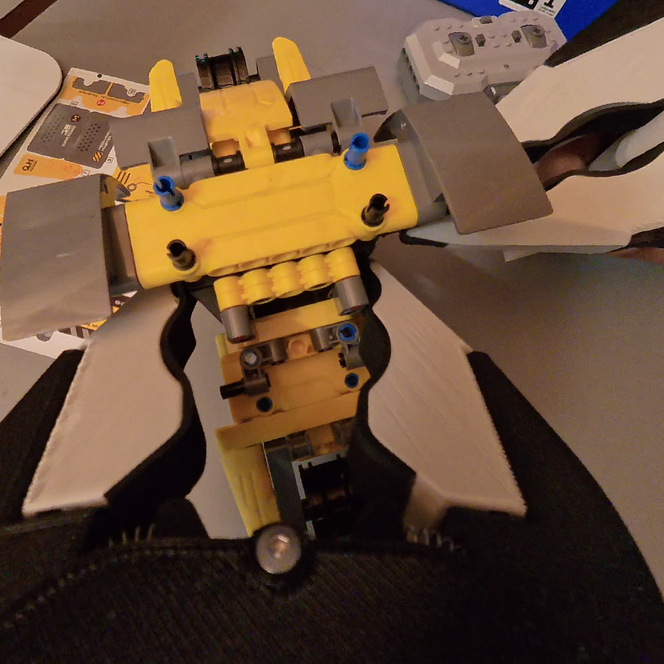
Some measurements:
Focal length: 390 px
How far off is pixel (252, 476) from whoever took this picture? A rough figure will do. 13 centimetres
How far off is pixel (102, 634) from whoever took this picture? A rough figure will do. 4 centimetres
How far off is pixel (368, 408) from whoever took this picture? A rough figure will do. 8 centimetres
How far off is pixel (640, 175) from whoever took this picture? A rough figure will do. 13 centimetres
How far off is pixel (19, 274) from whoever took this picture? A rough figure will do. 8 centimetres
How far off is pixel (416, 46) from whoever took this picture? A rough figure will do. 24 centimetres
